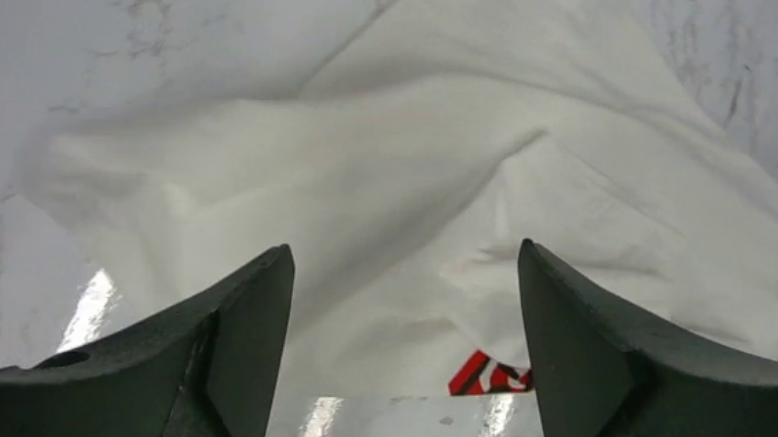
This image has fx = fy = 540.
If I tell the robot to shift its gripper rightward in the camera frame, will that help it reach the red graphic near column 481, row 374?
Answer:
yes
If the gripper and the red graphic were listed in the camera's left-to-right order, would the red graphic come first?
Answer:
no
